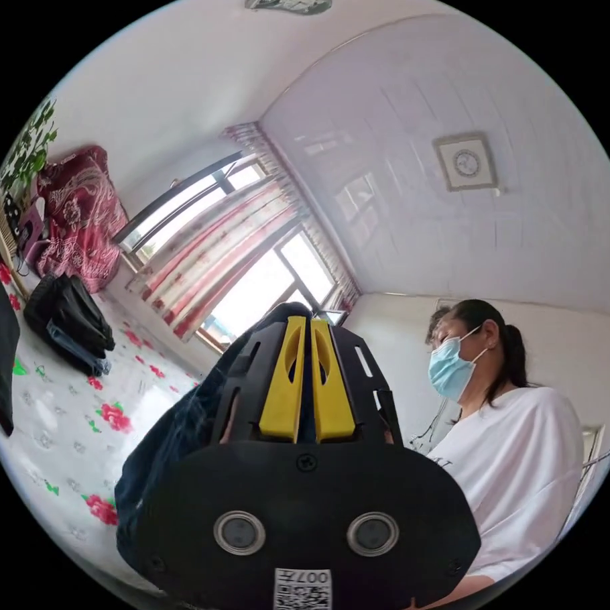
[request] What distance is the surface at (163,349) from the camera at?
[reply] About 4.8 ft.
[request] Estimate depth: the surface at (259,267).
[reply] 7.7 ft, roughly.
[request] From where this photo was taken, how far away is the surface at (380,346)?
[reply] 7.7 ft, roughly.
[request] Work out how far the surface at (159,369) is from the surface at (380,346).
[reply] About 8.0 ft apart.
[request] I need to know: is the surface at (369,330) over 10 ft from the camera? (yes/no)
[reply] No
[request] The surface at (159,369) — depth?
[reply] Depth: 3.5 ft.
